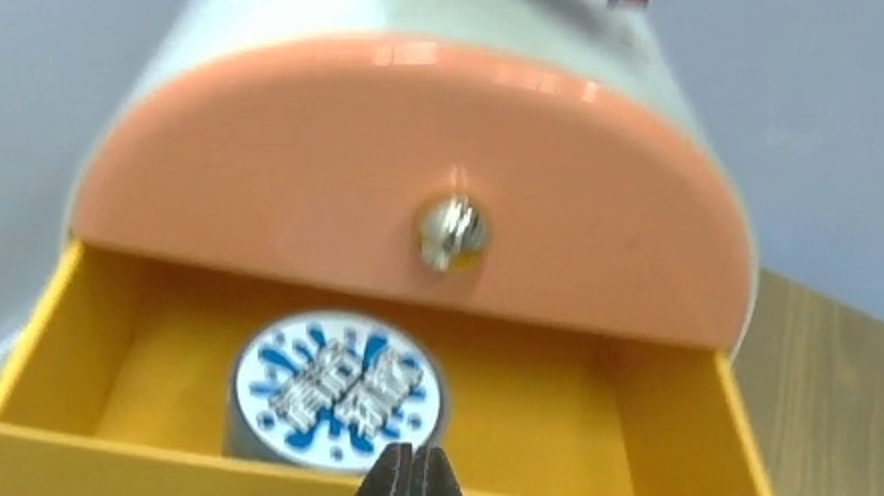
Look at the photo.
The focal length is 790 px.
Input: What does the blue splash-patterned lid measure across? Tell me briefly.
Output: I'd estimate 0.059 m.
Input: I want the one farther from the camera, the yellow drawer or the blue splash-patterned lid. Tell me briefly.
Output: the yellow drawer
